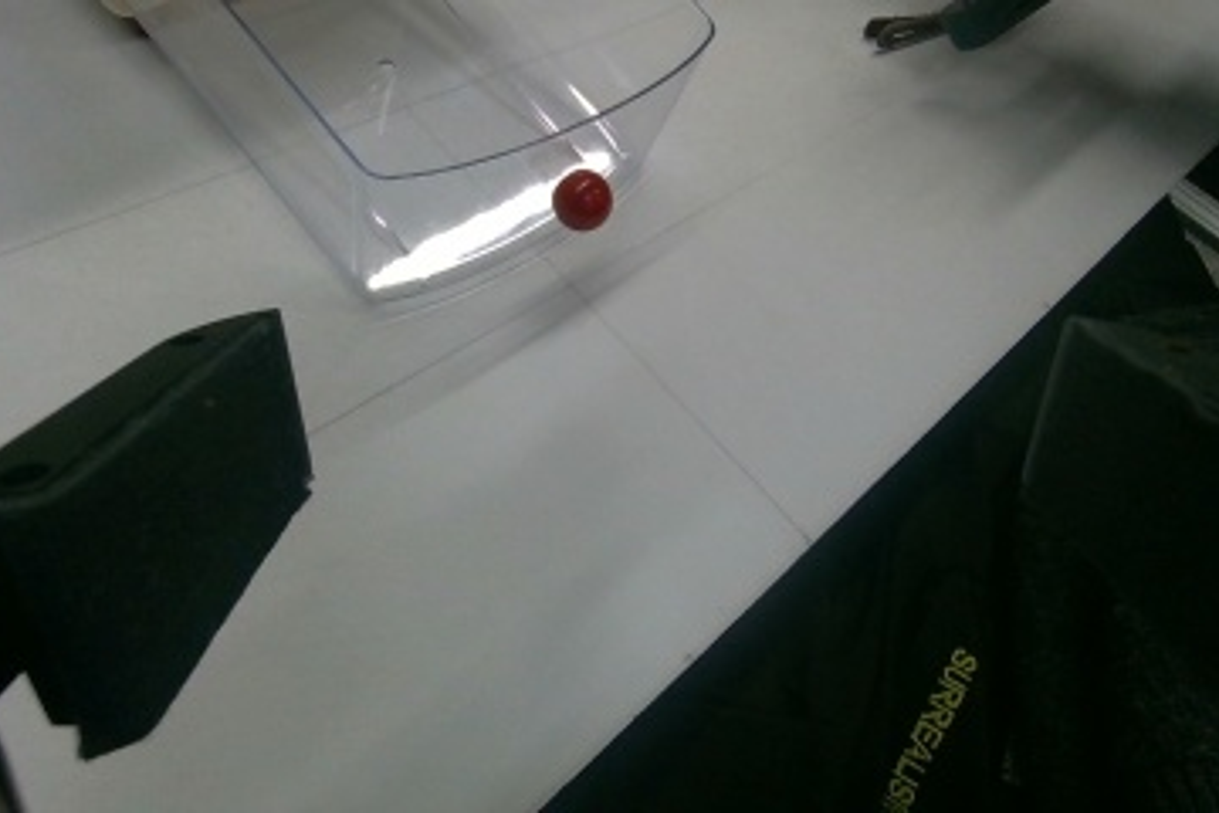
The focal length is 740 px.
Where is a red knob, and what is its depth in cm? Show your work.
Position in the image: (584, 198)
Endpoints: (563, 181), (604, 221)
Size in the image = √((604 - 563)² + (221 - 181)²) = 57 px
Real size ≈ 1.6 cm
Distance from the camera = focal length × real size / size in the image = 740 × 1.6 / 57 = 20.8 cm
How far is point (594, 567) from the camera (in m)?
0.190
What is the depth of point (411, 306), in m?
0.217
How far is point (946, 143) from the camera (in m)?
0.314
